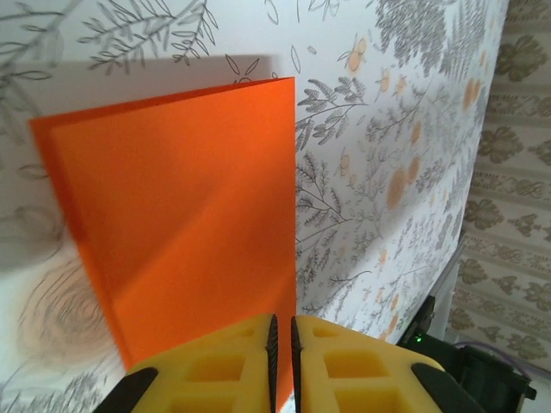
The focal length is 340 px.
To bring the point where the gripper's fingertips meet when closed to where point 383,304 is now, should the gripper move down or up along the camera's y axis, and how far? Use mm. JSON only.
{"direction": "down", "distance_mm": 72}

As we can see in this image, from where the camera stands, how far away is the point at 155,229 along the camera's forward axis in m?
0.103

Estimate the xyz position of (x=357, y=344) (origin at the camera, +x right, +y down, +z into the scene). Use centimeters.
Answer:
(1.7, 2.9, 7.1)

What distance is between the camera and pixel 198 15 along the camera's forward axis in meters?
0.113

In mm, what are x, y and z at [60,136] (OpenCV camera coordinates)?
(-51, -17, 78)

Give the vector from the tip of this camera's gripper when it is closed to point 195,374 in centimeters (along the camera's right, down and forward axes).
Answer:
(-1.8, -0.2, -3.0)

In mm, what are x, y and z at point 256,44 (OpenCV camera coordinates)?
(-9, -66, 135)

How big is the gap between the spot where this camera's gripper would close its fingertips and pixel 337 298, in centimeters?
17.9

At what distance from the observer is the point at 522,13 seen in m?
0.510

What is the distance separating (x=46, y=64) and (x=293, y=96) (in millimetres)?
87

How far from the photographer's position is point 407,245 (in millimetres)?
380

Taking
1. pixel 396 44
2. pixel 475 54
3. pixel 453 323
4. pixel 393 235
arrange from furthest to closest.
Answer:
pixel 453 323
pixel 475 54
pixel 393 235
pixel 396 44

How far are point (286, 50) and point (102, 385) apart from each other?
6.04 inches

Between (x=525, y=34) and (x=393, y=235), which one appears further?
(x=525, y=34)

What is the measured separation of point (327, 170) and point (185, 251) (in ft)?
0.373

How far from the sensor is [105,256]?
0.094 m

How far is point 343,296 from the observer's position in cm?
27.1

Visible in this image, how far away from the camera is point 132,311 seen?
0.347 feet

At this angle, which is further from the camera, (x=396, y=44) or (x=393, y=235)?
(x=393, y=235)

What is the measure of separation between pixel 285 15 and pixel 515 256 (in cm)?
70.3

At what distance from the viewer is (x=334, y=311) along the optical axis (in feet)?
0.868

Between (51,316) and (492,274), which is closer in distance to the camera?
(51,316)

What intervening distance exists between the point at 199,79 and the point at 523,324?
33.11 inches

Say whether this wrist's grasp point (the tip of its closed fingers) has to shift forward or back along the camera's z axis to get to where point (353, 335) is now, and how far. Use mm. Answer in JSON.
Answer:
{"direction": "back", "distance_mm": 19}

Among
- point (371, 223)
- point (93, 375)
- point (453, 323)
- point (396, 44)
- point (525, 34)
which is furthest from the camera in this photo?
point (453, 323)

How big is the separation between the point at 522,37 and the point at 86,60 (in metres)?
0.651

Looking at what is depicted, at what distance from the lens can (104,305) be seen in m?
0.108
